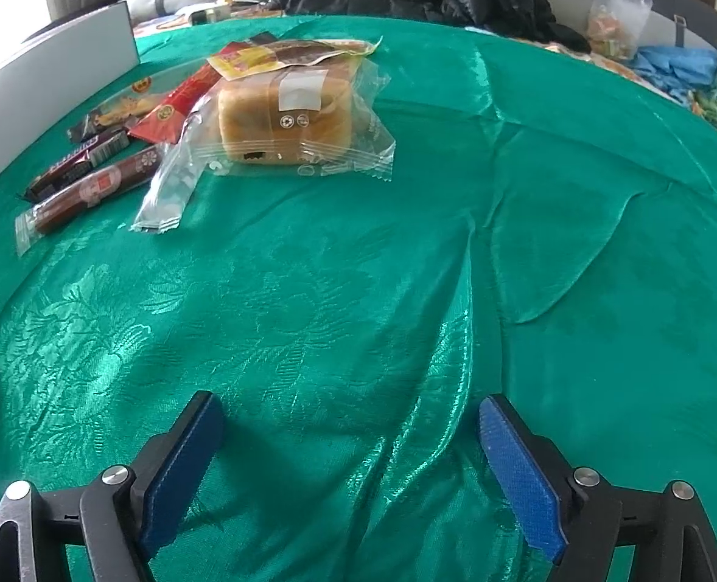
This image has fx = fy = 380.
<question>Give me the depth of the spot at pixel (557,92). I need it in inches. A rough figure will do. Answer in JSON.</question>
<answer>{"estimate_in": 12}</answer>
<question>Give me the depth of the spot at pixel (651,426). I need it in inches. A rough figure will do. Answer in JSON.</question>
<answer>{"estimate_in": 4}</answer>
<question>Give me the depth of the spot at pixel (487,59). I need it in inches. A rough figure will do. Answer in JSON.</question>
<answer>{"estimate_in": 13}</answer>
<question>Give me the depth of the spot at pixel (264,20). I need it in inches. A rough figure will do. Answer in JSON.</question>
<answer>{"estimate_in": 18}</answer>
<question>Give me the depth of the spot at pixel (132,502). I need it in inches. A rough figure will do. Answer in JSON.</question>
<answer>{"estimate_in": 2}</answer>
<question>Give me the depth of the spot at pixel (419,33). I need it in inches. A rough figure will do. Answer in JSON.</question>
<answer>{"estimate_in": 16}</answer>
